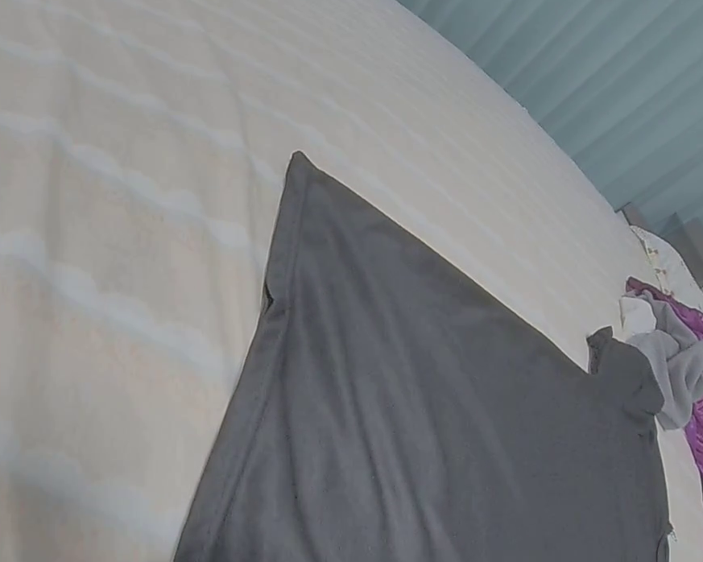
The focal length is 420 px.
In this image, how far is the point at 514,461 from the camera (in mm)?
284

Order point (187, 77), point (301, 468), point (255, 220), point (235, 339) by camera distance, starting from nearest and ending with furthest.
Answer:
point (301, 468) → point (235, 339) → point (255, 220) → point (187, 77)

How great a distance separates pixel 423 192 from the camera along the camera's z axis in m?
0.426

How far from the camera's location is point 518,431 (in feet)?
1.007

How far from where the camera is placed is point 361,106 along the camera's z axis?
46.2 centimetres

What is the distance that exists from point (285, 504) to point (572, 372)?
1.227ft

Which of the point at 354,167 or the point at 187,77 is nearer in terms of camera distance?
the point at 187,77

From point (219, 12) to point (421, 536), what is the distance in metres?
0.524

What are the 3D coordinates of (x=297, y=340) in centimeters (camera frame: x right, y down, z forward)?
(-2.8, 3.1, 21.9)

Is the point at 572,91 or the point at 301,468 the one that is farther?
the point at 572,91

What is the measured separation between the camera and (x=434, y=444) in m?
0.239

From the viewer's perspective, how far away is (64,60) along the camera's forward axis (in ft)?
0.799

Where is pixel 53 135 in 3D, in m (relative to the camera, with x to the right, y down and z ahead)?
(-0.159, -0.092, 0.200)

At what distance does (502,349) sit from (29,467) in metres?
0.341

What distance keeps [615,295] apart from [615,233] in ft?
1.725

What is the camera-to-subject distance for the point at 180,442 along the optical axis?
152mm

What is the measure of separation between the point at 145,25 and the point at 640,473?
710mm

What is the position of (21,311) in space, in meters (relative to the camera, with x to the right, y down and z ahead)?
(-0.132, 0.005, 0.138)

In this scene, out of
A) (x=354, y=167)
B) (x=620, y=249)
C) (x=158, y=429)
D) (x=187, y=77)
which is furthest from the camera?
(x=620, y=249)

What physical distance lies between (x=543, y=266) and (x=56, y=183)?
533 millimetres

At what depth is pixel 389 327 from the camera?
271mm

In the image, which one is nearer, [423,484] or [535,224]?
[423,484]

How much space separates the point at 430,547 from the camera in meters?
0.194
